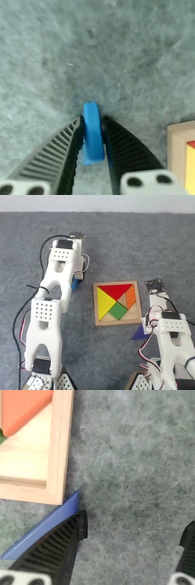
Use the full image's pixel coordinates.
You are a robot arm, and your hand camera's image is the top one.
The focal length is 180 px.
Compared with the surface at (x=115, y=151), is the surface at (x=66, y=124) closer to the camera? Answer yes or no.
No.
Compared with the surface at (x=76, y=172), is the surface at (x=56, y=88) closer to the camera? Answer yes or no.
Yes.
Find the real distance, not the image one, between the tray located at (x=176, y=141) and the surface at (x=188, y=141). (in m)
0.010
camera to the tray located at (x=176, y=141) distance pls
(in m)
0.117
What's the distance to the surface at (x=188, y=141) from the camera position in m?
0.121
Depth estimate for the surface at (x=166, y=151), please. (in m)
0.132
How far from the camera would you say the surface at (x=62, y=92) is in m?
0.114
